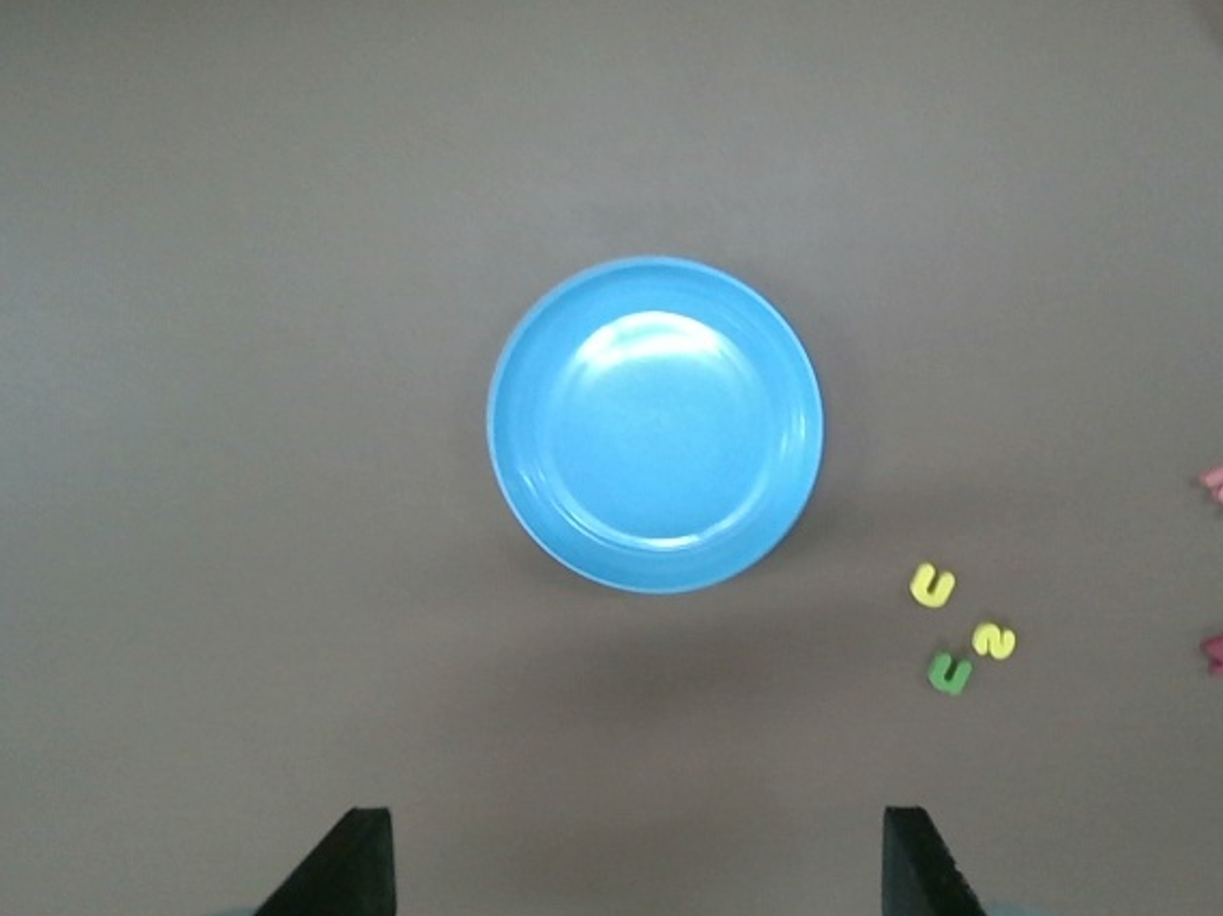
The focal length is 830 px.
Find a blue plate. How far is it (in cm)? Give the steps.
Position in the image: (655, 421)
Opposite edges: (535, 305), (773, 543)
Apparent span = √((773 - 535)² + (543 - 305)²) = 337 px
Physical span ≈ 19.8 cm
Distance = focal length × physical span / apparent span = 830 × 19.8 / 337 = 48.8 cm
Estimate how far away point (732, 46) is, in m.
0.478
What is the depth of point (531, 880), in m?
0.570
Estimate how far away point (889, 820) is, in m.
0.148
